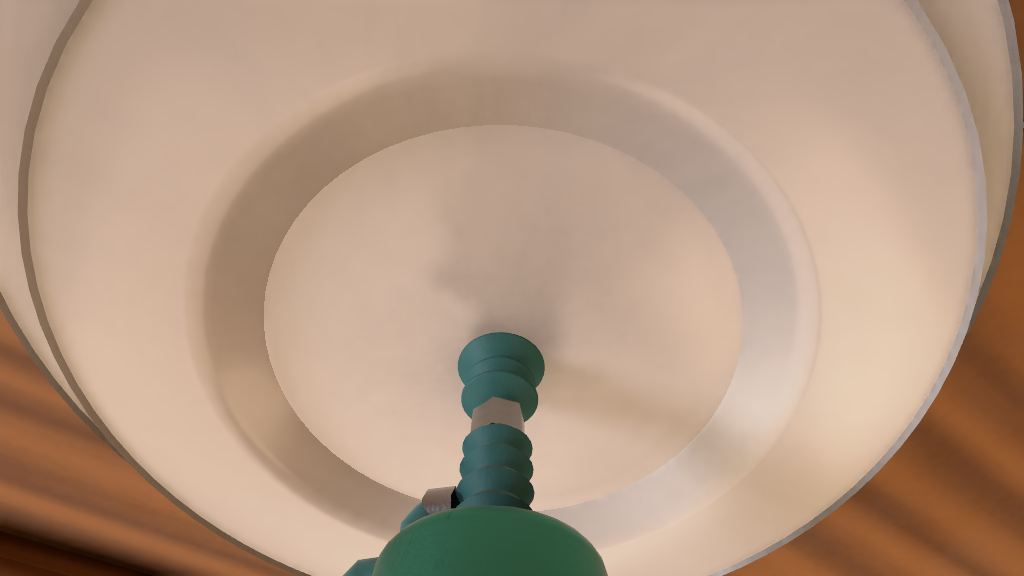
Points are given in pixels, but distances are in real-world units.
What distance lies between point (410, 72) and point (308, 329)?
0.07 metres

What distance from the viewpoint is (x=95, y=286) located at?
9.8 centimetres

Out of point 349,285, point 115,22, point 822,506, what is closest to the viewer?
point 115,22

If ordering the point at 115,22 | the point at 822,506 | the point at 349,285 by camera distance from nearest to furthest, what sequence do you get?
the point at 115,22, the point at 349,285, the point at 822,506

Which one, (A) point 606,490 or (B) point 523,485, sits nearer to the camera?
(B) point 523,485

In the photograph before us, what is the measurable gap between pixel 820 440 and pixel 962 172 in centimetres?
7.5

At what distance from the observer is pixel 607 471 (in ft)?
0.47

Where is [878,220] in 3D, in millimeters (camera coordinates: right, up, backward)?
(76, 14, -89)

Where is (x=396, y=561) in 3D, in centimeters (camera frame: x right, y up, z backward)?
(-1.7, -4.0, -6.3)

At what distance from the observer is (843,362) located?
0.11 m

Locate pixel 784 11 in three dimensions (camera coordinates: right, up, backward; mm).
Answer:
(45, 46, -71)

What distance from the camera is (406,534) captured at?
6.6 centimetres

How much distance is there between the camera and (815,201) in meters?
0.09

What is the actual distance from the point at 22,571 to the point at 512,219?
27.7 cm

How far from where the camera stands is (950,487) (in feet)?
0.59

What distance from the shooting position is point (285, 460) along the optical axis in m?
0.13

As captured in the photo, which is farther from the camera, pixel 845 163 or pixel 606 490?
pixel 606 490

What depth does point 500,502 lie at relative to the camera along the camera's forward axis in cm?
8.0

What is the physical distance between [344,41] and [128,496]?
8.80 inches

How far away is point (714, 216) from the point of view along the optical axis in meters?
0.10

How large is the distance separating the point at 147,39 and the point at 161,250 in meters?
0.04

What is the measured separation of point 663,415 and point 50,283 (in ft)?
0.52

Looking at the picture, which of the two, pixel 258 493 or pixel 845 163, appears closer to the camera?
pixel 845 163
